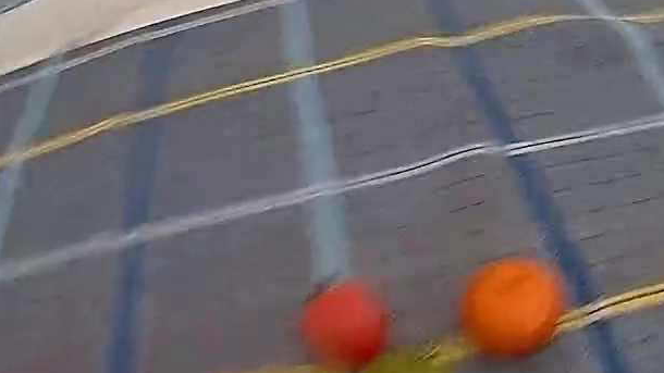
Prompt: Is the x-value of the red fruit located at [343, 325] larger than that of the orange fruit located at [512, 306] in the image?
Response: no

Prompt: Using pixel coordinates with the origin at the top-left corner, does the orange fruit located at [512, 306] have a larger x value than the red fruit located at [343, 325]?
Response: yes

